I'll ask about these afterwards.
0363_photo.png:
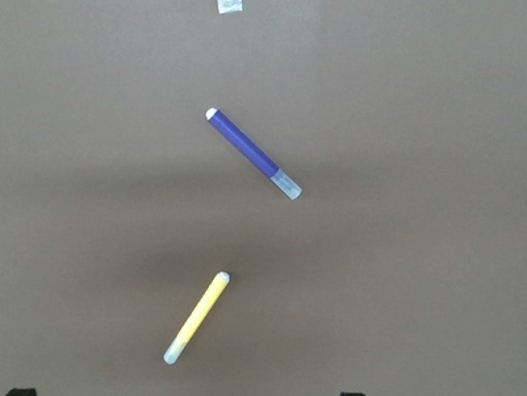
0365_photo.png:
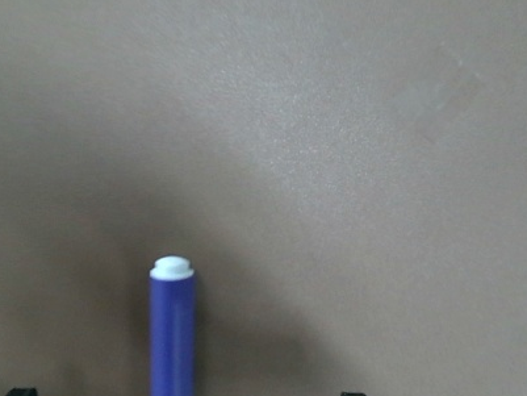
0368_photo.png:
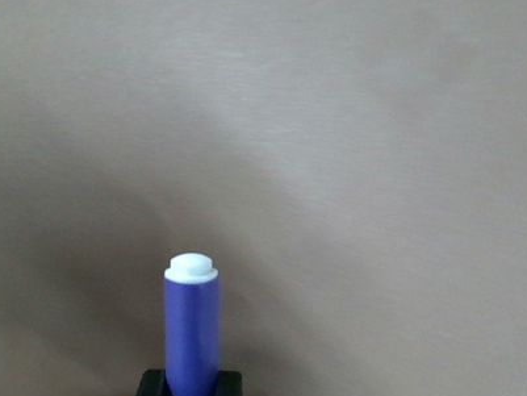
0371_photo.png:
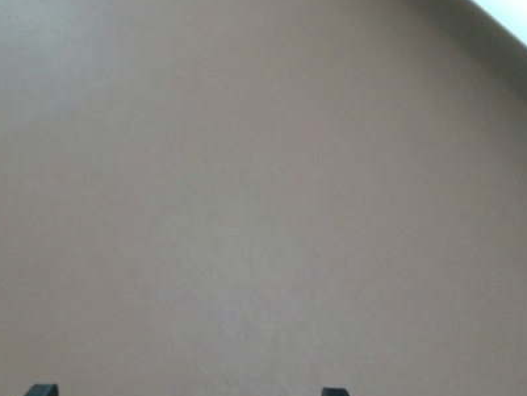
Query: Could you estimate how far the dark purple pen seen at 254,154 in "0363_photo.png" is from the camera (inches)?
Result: From where the picture was taken, the dark purple pen seen at 254,154 in "0363_photo.png" is about 21.4 inches away.
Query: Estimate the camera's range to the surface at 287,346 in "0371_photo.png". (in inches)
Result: The surface at 287,346 in "0371_photo.png" sits 15.4 inches from the camera.
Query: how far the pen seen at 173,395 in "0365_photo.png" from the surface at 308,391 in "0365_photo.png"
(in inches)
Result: The direct distance between the pen seen at 173,395 in "0365_photo.png" and the surface at 308,391 in "0365_photo.png" works out to 1.9 inches.
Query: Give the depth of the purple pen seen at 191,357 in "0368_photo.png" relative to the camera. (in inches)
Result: Judging by eye, the purple pen seen at 191,357 in "0368_photo.png" is 5.5 inches from the camera.
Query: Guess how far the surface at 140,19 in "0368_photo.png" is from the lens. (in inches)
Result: Relative to the camera, the surface at 140,19 in "0368_photo.png" sits at a depth of 5.5 inches.
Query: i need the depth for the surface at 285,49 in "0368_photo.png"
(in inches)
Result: The camera is separated from the surface at 285,49 in "0368_photo.png" by 5.8 inches.
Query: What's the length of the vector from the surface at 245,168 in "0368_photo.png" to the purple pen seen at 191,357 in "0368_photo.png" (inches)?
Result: Measured point to point, the surface at 245,168 in "0368_photo.png" and the purple pen seen at 191,357 in "0368_photo.png" are 2.2 inches apart.
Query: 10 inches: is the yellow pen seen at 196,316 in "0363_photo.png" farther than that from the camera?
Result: Yep
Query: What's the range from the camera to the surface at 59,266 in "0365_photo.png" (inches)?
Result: The camera is separated from the surface at 59,266 in "0365_photo.png" by 6.7 inches.
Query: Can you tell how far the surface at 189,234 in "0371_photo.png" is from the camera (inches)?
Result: Relative to the camera, the surface at 189,234 in "0371_photo.png" sits at a depth of 16.9 inches.
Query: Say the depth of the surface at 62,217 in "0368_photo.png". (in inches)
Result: Measured from the camera, the surface at 62,217 in "0368_photo.png" is 5.7 inches away.
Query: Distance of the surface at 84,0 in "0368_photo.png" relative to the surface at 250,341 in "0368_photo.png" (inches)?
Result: The straight-line distance between the surface at 250,341 in "0368_photo.png" and the surface at 84,0 in "0368_photo.png" is 4.3 inches.
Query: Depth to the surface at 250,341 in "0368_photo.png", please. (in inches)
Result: The surface at 250,341 in "0368_photo.png" appears at a camera distance of 6.1 inches.
